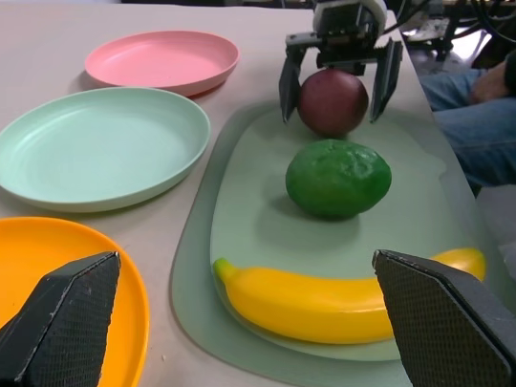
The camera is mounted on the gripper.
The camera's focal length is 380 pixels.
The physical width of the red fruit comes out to 5.7 centimeters.
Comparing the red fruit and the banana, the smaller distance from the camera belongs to the banana.
